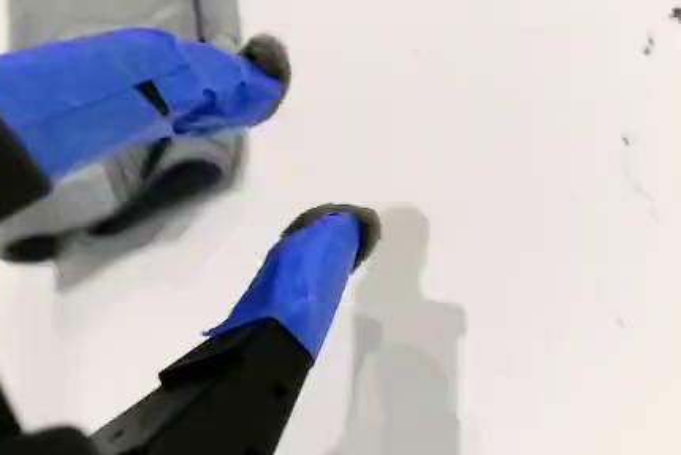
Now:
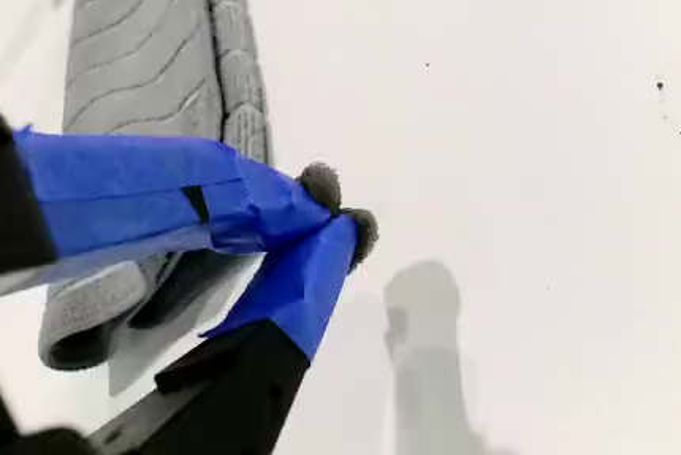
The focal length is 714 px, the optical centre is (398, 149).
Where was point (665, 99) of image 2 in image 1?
[629, 154]
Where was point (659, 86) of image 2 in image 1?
[625, 141]
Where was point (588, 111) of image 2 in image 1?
[560, 145]
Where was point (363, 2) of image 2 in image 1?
out of view
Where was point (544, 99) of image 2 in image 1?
[522, 122]
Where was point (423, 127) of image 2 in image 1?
[404, 117]
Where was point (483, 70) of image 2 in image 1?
[469, 79]
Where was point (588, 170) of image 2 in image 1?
[552, 198]
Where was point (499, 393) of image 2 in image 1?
[447, 370]
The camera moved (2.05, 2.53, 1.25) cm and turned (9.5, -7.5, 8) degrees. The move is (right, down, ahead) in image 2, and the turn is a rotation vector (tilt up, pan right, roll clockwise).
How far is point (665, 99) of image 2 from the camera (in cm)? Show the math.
Match in image 1: (629, 154)
Lens distortion: small
Corrected for the turn = (629, 154) rotated by (-9.5, 7.5, -8) degrees = (748, 235)
Parallax in y = 235 − 99 = 136 px
Pixels from centre = 235 − 149 = 86 px
Depth = (focal length × move down − pixels from centre × move ahead) ÷ parallax = (714 × 2.53 − 86 × 1.25) ÷ 136 = (1806.42 − 107.5) ÷ 136 = 1698.92 ÷ 136 = 12.5 cm
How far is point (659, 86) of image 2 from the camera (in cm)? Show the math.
Match in image 1: (625, 141)
Lens distortion: small
Corrected for the turn = (625, 141) rotated by (-9.5, 7.5, -8) degrees = (740, 222)
Parallax in y = 222 − 86 = 136 px
Pixels from centre = 222 − 149 = 73 px
Depth = (focal length × move down − pixels from centre × move ahead) ÷ parallax = (714 × 2.53 − 73 × 1.25) ÷ 136 = (1806.42 − 91.25) ÷ 136 = 1715.17 ÷ 136 = 12.6 cm
